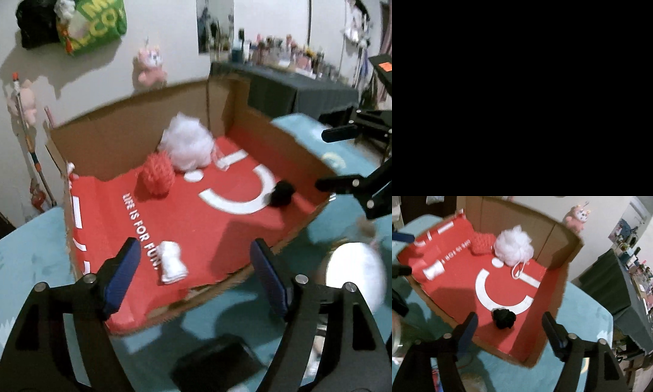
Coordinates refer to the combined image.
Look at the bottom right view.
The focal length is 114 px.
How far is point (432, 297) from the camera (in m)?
0.190
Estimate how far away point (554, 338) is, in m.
0.074
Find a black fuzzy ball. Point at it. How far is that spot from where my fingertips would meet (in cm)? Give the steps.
Where the fingertips would meet: at (510, 315), depth ~ 12.9 cm
Black fuzzy ball: at (504, 318), depth ~ 18.0 cm
Ahead = object depth - fingertip depth = 18.0 - 12.9 = 5.1 cm
Right of the fingertips ~ -1.0 cm
Down from the fingertips ~ 2.0 cm
Total distance = sqrt(ahead**2 + right**2 + down**2) = sqrt(5.1**2 + (-1.0)**2 + 2.0**2) = 5.6 cm
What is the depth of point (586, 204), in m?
0.602
